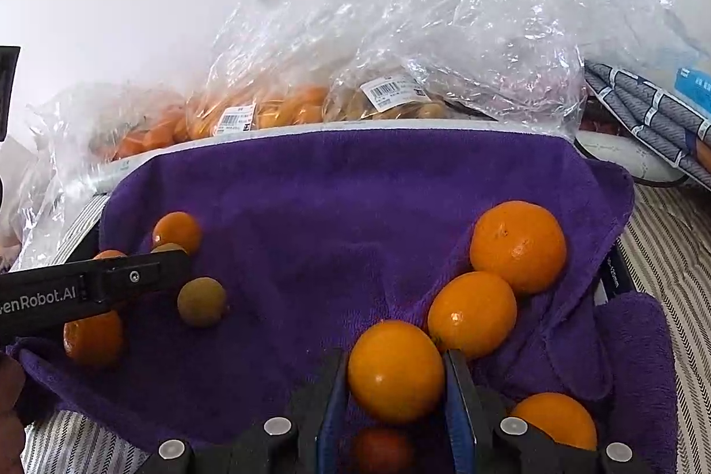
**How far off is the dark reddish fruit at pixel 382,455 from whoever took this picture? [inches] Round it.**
~4 in

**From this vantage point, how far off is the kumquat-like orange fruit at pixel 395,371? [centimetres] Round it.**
~10 cm

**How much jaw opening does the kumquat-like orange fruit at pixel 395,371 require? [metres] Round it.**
~0.03 m

